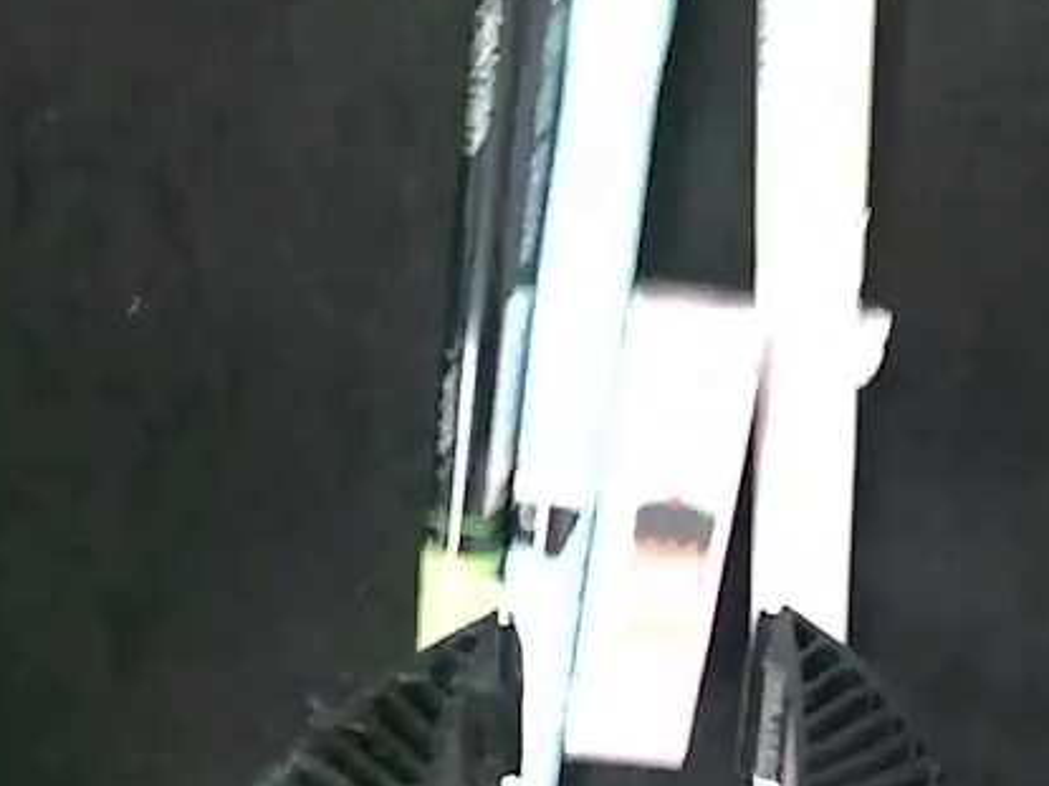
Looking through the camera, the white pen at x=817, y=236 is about 5.6 inches away.
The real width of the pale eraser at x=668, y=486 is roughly 0.7 inches.
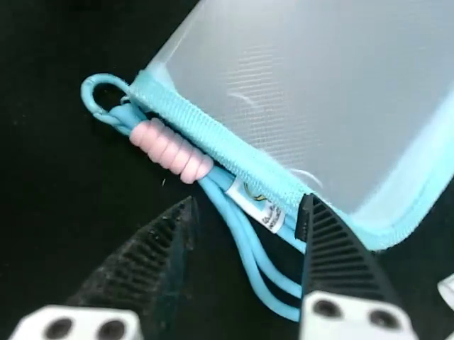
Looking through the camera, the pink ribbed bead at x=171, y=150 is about 5.3 inches away.
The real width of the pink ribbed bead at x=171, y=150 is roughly 0.6 inches.
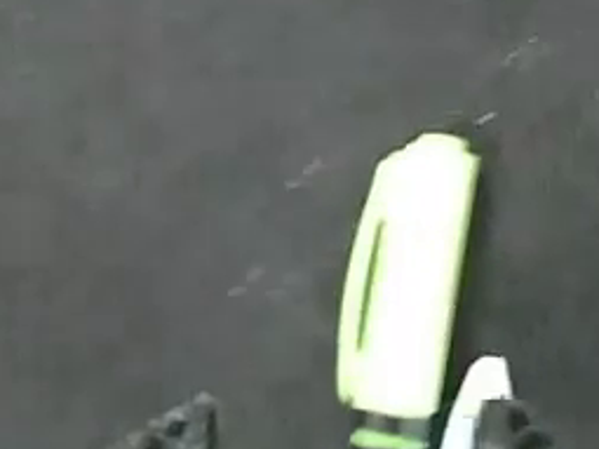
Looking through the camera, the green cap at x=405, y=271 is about 6.4 inches away.
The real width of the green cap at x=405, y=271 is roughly 0.7 inches.
